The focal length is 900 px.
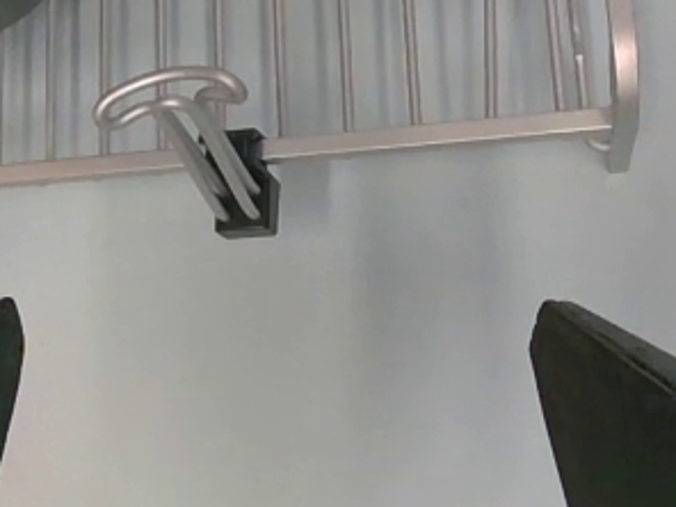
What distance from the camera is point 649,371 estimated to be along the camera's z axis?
11.2 centimetres

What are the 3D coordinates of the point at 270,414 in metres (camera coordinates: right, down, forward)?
(-0.027, 0.062, 0.349)

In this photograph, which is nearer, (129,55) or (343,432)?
(343,432)

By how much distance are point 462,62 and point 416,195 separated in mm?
54

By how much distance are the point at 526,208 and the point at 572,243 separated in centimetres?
2.0

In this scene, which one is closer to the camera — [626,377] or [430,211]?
[626,377]

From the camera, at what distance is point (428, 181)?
342 millimetres

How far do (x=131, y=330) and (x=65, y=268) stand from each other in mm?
41

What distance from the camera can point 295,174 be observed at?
0.355 m

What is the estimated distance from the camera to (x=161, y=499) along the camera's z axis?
1.169 ft

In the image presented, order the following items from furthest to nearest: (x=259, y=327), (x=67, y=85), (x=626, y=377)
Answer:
1. (x=67, y=85)
2. (x=259, y=327)
3. (x=626, y=377)

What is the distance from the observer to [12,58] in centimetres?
39.2

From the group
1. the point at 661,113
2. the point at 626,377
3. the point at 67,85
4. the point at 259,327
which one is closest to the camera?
the point at 626,377

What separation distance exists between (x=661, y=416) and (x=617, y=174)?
0.236 meters

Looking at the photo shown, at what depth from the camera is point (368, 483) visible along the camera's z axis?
1.106ft

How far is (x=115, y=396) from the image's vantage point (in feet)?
1.198

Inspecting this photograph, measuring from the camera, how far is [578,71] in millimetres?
324

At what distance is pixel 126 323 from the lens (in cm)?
36.7

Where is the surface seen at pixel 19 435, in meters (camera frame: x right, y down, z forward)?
(-0.136, 0.077, 0.374)

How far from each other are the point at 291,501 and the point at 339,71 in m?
0.168

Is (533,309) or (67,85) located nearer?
(533,309)

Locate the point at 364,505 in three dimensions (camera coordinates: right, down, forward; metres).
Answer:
(0.009, 0.094, 0.337)

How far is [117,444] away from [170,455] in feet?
0.078
